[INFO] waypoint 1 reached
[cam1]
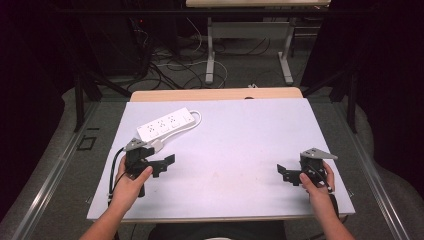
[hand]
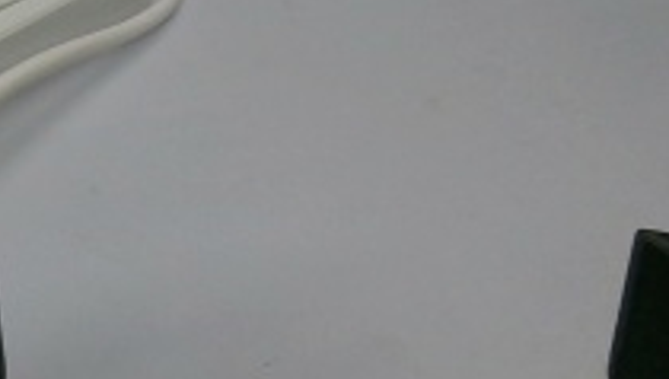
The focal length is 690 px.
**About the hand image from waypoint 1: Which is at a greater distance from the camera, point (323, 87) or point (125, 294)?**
Point (323, 87)

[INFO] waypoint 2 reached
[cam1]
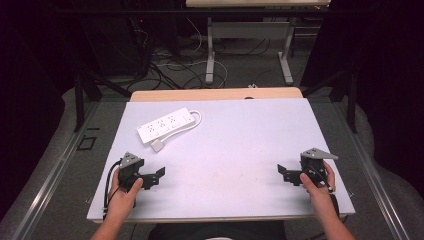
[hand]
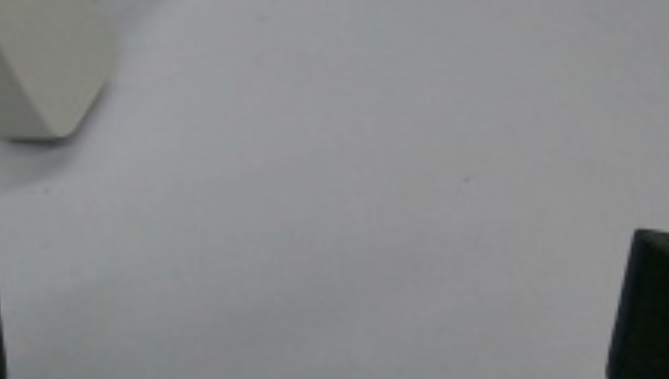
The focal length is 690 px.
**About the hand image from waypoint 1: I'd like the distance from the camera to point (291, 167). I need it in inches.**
10.1 inches

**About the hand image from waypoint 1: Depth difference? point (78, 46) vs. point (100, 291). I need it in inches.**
1.7 inches

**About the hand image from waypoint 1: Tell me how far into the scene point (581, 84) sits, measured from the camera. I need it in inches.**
14.8 inches

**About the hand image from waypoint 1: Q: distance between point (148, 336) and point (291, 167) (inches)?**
3.6 inches

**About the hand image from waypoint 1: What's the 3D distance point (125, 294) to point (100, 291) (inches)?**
0.3 inches

